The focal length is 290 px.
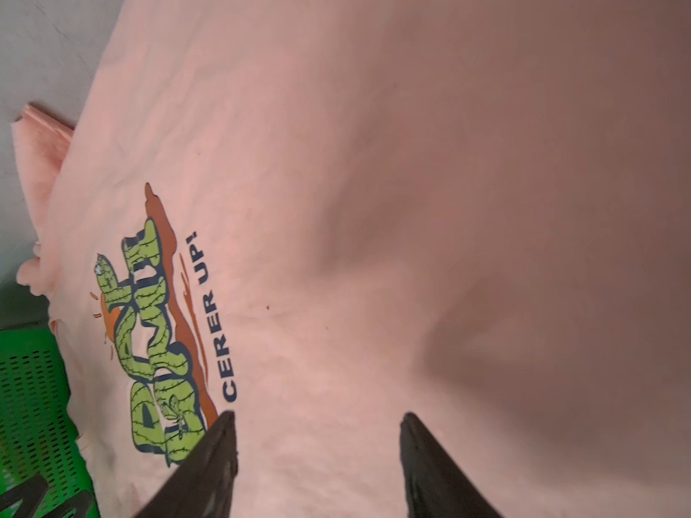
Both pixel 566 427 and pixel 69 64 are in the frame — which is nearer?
pixel 566 427

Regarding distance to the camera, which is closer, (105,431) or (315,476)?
(315,476)

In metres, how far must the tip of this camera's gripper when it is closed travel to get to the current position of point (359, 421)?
0.044

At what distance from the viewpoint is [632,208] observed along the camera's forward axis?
0.081m

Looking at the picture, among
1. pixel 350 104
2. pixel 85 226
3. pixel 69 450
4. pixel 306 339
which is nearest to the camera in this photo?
pixel 350 104

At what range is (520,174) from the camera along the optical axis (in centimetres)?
9.1

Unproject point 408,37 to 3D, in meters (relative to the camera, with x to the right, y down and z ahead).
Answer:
(0.021, -0.072, 0.103)

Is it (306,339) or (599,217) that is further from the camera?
(306,339)

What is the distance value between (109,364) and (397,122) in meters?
0.373

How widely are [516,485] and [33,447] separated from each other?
22.41 inches

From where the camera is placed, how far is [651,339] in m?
0.082

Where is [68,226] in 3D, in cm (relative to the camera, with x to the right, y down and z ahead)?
(-34.1, -3.8, 32.7)

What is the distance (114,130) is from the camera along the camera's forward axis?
233 millimetres

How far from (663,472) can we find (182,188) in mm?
237

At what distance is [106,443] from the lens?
13.17 inches

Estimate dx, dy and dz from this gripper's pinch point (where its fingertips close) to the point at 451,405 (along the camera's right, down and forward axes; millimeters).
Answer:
(48, 0, 16)

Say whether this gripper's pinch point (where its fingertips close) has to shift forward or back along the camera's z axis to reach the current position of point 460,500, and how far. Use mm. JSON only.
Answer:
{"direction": "back", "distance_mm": 28}

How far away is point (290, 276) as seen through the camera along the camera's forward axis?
14.2cm

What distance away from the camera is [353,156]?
0.118 meters

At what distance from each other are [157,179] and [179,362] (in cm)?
13.1

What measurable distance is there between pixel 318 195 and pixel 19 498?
1.129 ft

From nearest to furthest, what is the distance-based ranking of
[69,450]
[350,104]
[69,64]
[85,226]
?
[350,104] < [69,64] < [85,226] < [69,450]

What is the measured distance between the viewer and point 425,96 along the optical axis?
102 millimetres

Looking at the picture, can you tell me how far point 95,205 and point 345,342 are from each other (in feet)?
1.008

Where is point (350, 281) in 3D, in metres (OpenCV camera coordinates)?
(0.001, 0.009, 0.126)

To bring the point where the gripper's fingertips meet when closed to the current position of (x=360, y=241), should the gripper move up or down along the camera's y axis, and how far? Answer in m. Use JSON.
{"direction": "up", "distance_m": 0.057}

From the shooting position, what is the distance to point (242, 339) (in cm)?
16.7
